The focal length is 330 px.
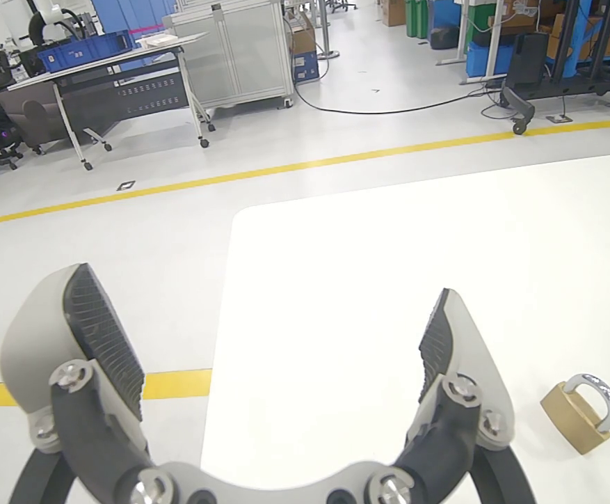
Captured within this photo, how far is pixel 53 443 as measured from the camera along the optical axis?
6.8cm

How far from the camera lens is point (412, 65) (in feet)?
11.736

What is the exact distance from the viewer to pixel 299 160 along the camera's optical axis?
231.7 cm

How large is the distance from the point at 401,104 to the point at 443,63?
1136 millimetres

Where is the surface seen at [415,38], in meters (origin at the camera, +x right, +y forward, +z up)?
(1.455, 4.569, 2.807)

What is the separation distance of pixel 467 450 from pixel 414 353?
0.844ft

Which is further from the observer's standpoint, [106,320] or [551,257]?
[551,257]

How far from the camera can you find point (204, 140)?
2.712 meters

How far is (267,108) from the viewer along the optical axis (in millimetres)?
3191

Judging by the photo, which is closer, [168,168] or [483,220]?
[483,220]

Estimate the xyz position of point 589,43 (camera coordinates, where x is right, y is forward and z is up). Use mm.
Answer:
(2024, 2403, 1484)

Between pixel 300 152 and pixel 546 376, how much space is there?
7.514ft

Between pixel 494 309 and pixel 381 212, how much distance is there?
0.200 meters

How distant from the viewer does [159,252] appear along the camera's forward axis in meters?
1.709

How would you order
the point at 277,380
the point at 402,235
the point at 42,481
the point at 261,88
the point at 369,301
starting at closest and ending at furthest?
the point at 42,481 → the point at 277,380 → the point at 369,301 → the point at 402,235 → the point at 261,88

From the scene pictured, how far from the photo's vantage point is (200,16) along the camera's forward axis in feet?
8.517

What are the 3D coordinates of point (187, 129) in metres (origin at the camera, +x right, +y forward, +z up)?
(-1.090, 3.073, 1.134)

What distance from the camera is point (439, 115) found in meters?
2.544

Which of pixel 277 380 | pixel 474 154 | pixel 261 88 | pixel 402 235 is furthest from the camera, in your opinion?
pixel 261 88

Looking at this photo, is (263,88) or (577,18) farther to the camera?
(263,88)

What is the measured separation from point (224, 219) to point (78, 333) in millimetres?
1824

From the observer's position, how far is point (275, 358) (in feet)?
1.073

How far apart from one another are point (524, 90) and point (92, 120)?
3.410 metres
